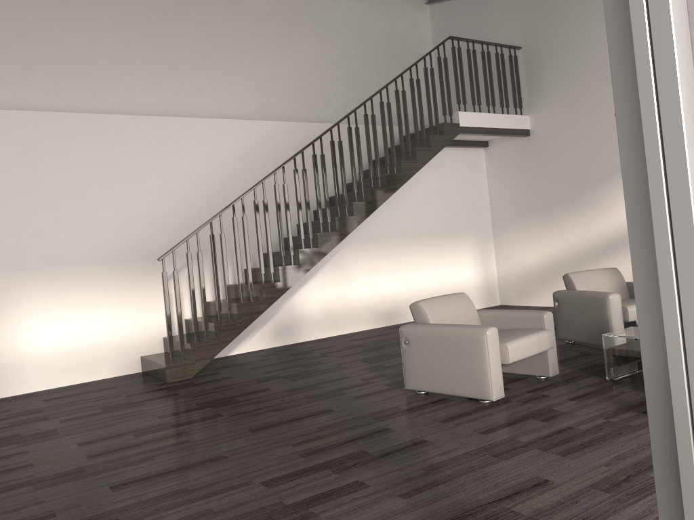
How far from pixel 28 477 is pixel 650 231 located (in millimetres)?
3769

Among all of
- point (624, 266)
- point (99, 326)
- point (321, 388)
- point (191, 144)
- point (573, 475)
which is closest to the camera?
point (573, 475)

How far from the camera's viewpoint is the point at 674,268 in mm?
1058

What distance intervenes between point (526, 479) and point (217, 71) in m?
7.43

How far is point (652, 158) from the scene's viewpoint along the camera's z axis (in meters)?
1.07

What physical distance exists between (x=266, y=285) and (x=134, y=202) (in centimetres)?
186

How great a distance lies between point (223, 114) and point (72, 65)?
207 cm

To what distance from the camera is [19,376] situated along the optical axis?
6.26m

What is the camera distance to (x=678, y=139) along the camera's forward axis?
1.04 m

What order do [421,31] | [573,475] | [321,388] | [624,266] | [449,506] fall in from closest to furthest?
[449,506] < [573,475] < [321,388] < [624,266] < [421,31]

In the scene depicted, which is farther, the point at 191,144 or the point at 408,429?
the point at 191,144

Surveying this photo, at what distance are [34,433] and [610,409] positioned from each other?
4164 mm

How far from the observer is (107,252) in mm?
6819

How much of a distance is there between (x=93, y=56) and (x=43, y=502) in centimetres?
624

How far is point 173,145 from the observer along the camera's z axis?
732 centimetres

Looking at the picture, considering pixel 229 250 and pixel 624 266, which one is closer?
pixel 229 250

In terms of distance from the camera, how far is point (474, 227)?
9981mm

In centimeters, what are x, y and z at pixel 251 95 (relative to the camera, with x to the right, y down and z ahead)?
(-144, -213, 904)

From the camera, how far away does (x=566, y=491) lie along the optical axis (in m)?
2.69

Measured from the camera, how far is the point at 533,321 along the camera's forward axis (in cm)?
477

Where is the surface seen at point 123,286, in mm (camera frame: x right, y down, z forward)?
(-2567, 565, 6882)

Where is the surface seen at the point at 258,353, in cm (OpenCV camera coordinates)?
(-110, 145, 744)
